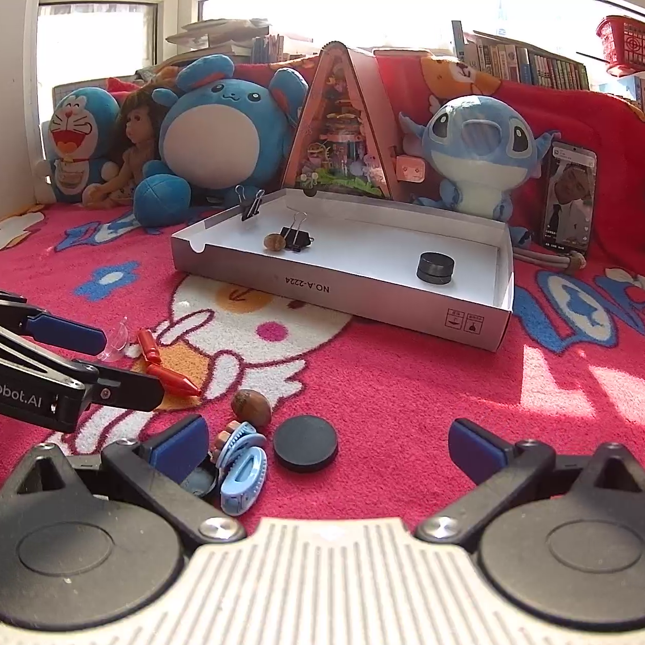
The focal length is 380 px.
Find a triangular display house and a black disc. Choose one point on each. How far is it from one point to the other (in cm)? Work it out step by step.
Triangular display house: at (346, 140), depth ≈ 46.9 cm
Black disc: at (304, 440), depth ≈ 18.8 cm
Offset in the image plane ≈ 31.0 cm
Depth offset = 46.9 - 18.8 = 28.1 cm
Distance = √(offset in the image plane² + depth offset²) = √(31.0² + 28.1²) = 41.8 cm
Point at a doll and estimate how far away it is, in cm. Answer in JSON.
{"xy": [141, 116], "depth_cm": 50.3}
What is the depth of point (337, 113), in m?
0.458
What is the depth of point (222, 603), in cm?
3.9
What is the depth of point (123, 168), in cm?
57.7
